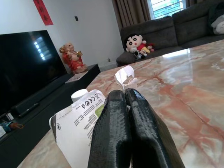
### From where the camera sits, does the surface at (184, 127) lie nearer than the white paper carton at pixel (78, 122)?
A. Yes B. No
B

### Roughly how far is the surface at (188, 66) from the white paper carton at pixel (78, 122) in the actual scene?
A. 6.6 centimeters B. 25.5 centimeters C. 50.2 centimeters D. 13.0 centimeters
C

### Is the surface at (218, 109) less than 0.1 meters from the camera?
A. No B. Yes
A

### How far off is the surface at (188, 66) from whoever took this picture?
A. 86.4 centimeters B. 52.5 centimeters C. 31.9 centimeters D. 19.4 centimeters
B

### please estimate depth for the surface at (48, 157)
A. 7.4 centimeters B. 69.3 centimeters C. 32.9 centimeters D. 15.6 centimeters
C

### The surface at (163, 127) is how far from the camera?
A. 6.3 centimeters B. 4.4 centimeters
A

